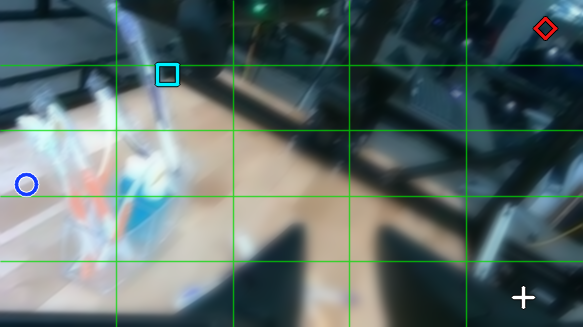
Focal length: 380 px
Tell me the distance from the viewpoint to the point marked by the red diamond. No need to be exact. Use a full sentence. The point marked by the red diamond is at a depth of 315 cm.
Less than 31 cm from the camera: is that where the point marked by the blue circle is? Nope
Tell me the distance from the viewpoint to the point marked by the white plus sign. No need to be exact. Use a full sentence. Measured from the camera, the point marked by the white plus sign is 74 cm away.
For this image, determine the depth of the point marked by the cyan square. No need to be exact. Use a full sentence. Looking through the camera, the point marked by the cyan square is about 84 cm away.
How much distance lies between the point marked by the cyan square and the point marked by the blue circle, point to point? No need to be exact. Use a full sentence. As the crow flies, the point marked by the cyan square to the point marked by the blue circle is 43 cm.
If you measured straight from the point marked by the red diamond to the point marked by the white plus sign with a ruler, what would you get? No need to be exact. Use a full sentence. The straight-line distance between the point marked by the red diamond and the point marked by the white plus sign is 326 cm.
